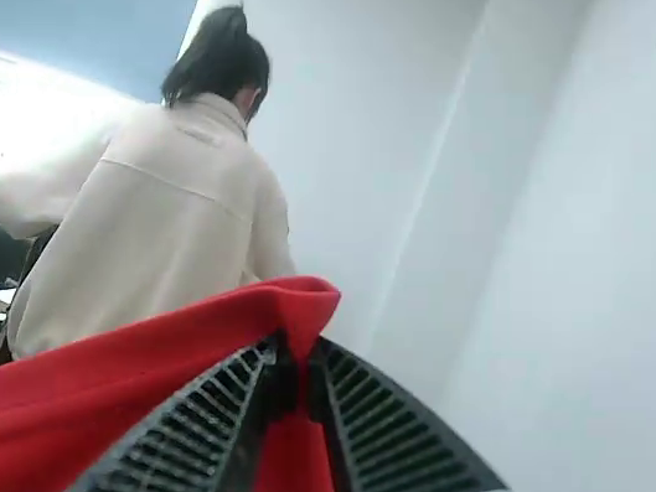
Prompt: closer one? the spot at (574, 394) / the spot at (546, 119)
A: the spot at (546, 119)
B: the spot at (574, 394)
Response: B: the spot at (574, 394)

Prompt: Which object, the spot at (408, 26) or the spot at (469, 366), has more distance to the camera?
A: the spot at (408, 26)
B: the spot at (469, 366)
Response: A: the spot at (408, 26)

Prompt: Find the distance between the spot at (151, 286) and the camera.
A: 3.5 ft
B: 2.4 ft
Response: A: 3.5 ft

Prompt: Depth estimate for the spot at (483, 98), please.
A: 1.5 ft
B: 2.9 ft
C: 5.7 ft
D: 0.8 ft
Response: C: 5.7 ft

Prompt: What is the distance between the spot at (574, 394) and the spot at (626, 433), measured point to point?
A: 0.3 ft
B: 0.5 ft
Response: B: 0.5 ft

